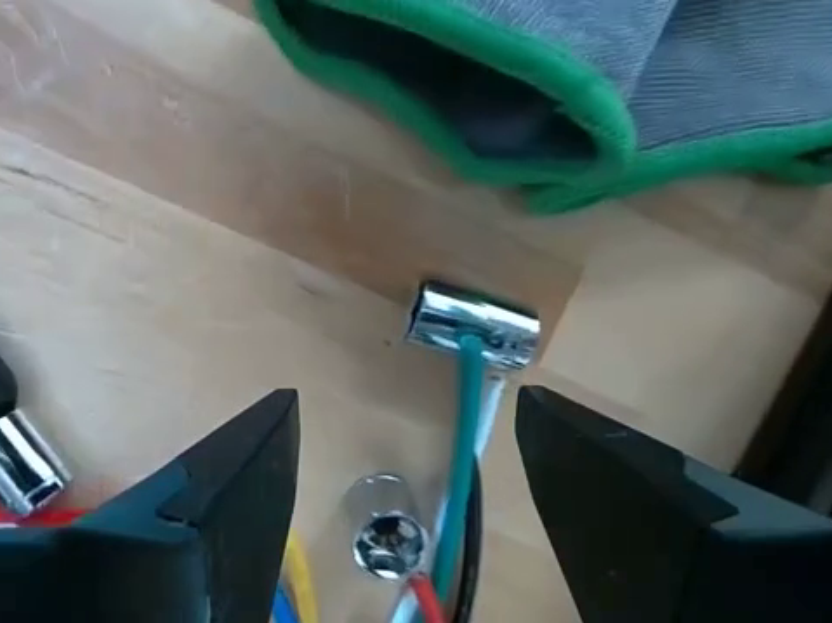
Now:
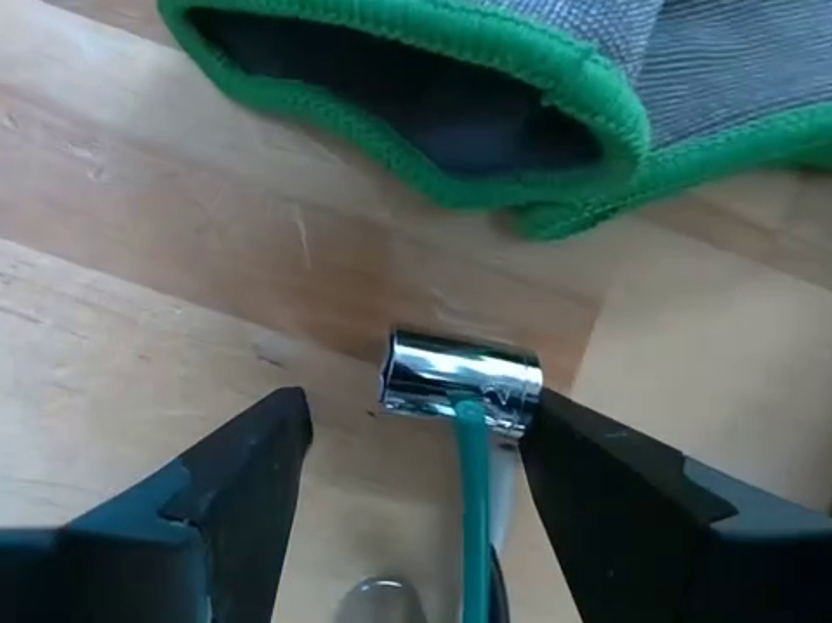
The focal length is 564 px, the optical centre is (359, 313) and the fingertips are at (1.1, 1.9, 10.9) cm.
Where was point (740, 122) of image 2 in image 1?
[710, 135]
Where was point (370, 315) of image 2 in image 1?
[395, 260]
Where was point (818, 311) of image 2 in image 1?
[757, 294]
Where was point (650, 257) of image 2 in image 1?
[627, 236]
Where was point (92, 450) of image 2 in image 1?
[161, 350]
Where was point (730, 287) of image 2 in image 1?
[687, 267]
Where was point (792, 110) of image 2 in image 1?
[752, 130]
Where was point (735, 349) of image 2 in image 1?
[687, 317]
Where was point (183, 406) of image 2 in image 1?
[235, 322]
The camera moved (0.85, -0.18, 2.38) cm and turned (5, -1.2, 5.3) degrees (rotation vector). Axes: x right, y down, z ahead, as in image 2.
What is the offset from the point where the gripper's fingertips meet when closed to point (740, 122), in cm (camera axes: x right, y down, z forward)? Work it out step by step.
Match in image 1: (710, 135)
Lens distortion: small
Without the rotation = (710, 135) rotated by (-5, 1.2, -5.3) degrees = (702, 154)
Parallax in x = 702 - 740 = -38 px
Pixels from centre = 702 - 359 = 343 px
Depth = (focal length * move right - pixels from centre * move ahead) / parallax = (564 * 0.85 - 343 * 2.38) / (-38) = (479.4 - 816.34) / (-38) = -336.94 / (-38) = 8.9 cm
Right of the camera = (x - centre x) * depth / focal length = (740 - 359) * 8.9 / 564 = 6.0 cm
Down from the camera = (y - centre y) * depth / focal length = (122 - 313) * 8.9 / 564 = -3.0 cm
From the fingertips = (right, down, depth) - fingertips = (6.0, -3.0, 8.9) - (1.1, 1.9, 10.9) = (4.9, -4.9, -2.0) cm
Between the fingers? no
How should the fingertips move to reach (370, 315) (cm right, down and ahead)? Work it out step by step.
Match in image 1: (395, 260)
Lens distortion: small
Without the rotation = (395, 260) rotated by (-5, 1.2, -5.3) degrees = (404, 306)
Parallax in x = 404 - 370 = 34 px
Pixels from centre = 404 - 359 = 45 px
Depth = (focal length * move right - pixels from centre * move ahead) / parallax = (564 * 0.85 - 45 * 2.38) / 34 = (479.4 - 107.1) / 34 = 372.3 / 34 = 11.0 cm
Right of the camera = (x - centre x) * depth / focal length = (370 - 359) * 11.0 / 564 = 0.2 cm
Down from the camera = (y - centre y) * depth / focal length = (315 - 313) * 11.0 / 564 = 0.0 cm
From the fingertips = (right, down, depth) - fingertips = (0.2, 0.0, 11.0) - (1.1, 1.9, 10.9) = (-0.9, -1.9, 0.1) cm
Between the fingers? maybe
